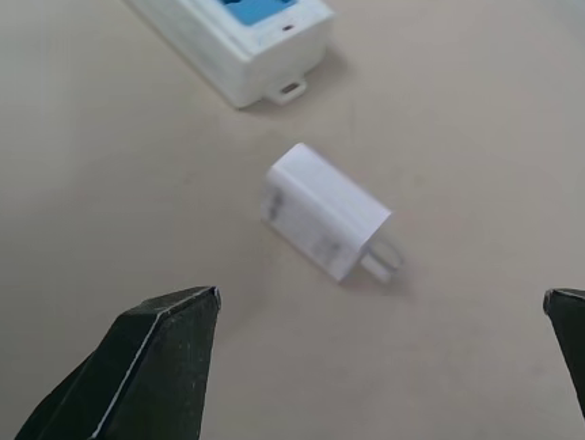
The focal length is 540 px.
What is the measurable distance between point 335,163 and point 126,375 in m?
0.197

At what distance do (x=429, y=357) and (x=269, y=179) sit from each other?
0.309 ft

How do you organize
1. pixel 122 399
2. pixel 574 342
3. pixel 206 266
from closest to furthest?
pixel 122 399 < pixel 574 342 < pixel 206 266

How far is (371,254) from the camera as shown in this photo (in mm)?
229

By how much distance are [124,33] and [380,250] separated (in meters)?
0.154

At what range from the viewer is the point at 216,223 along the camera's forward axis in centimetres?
22.2

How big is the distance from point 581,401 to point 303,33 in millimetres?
211

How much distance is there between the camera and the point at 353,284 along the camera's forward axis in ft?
0.724

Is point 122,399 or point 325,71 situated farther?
point 325,71

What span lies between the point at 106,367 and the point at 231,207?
16.3 cm

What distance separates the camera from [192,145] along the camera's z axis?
238mm

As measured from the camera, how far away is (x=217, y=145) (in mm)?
241

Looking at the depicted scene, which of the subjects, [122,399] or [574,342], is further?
[574,342]

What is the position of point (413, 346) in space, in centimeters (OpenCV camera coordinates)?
(4.8, 5.1, 20.9)

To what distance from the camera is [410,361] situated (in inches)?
8.06

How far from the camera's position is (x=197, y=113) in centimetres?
24.7

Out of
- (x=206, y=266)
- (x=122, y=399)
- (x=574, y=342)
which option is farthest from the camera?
(x=206, y=266)

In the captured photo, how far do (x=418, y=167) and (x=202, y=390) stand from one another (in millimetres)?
197

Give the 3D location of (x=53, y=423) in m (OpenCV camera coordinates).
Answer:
(-0.026, 0.023, 0.060)

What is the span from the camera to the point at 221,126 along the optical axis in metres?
0.246

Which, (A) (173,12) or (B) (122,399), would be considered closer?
(B) (122,399)

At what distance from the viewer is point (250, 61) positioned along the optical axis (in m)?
0.238

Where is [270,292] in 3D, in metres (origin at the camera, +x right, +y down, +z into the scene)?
(-0.008, 0.029, 0.211)
